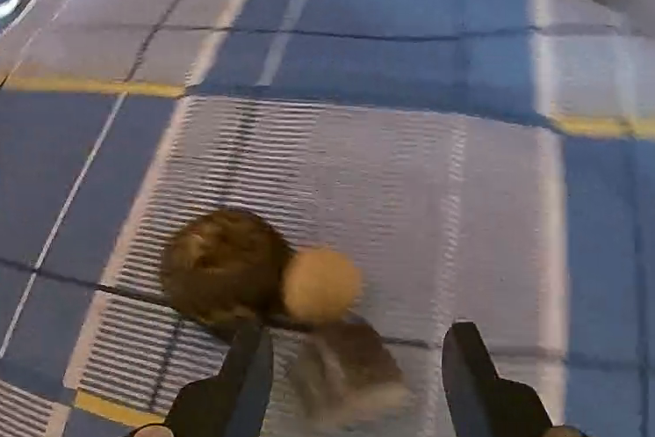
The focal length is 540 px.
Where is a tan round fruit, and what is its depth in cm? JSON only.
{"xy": [321, 286], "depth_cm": 17.5}
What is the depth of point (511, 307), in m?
0.185
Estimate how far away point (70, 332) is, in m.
0.190
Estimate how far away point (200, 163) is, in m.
0.234
